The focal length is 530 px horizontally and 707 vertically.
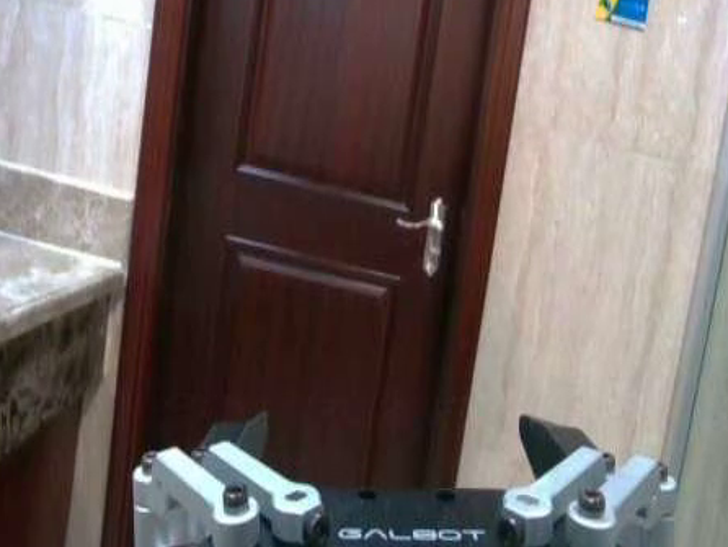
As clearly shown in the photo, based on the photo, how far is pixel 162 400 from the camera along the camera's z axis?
1.344 m

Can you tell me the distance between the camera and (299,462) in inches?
53.69

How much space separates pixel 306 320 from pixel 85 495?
23.36 inches

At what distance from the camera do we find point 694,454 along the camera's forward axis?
124.3 centimetres

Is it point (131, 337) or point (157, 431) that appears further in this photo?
point (157, 431)

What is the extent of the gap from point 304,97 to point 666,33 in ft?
2.851

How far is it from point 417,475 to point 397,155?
0.613 meters

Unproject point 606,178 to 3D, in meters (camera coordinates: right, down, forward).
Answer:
(0.574, -0.168, 1.246)

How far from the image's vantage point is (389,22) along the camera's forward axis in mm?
1297

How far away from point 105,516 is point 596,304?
121.0 cm

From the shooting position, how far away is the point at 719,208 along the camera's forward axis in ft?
4.050

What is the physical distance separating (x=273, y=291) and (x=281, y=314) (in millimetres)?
48

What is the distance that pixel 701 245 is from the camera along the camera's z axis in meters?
1.264

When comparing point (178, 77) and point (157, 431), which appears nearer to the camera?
point (178, 77)

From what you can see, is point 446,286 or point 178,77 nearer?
point 178,77

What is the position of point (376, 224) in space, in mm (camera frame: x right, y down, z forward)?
(31, -92, 1329)

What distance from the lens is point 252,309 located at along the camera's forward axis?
133.4 centimetres

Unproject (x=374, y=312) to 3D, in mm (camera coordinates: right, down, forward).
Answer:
(27, 73, 1344)

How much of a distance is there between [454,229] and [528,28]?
0.392 meters

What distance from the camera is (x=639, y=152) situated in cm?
124.5

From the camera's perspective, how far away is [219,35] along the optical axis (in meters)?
1.281
